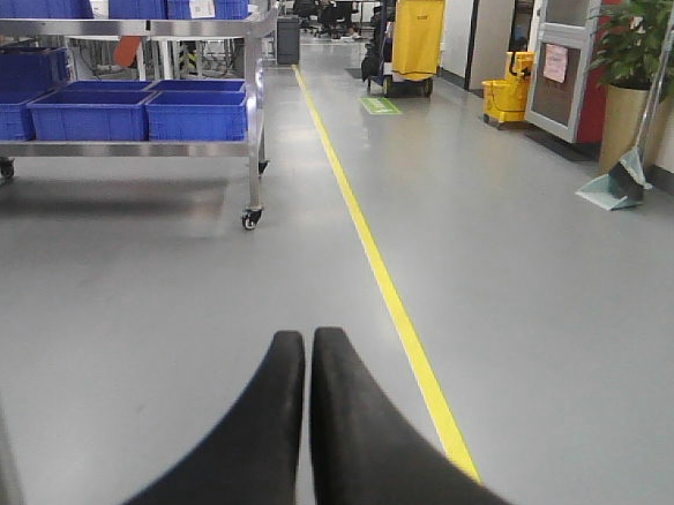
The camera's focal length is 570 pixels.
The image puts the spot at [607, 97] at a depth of 11 feet.
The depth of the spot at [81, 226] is 8 feet.
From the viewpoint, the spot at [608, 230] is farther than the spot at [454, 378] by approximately 3 feet.
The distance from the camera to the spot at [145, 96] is 8 feet.
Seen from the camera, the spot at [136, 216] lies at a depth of 9 feet.
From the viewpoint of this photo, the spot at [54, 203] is 9 feet away.
